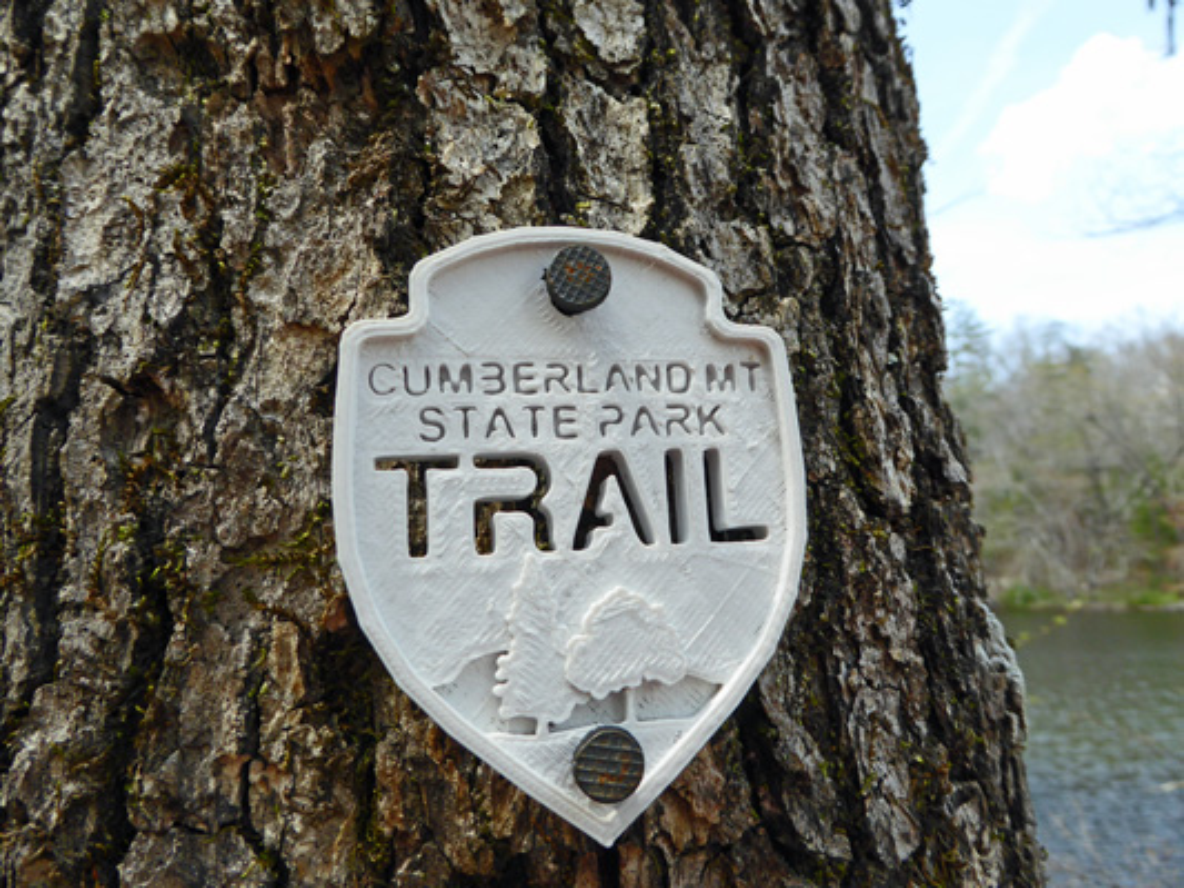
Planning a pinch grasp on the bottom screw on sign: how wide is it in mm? 11 millimeters
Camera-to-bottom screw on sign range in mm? 191 millimeters
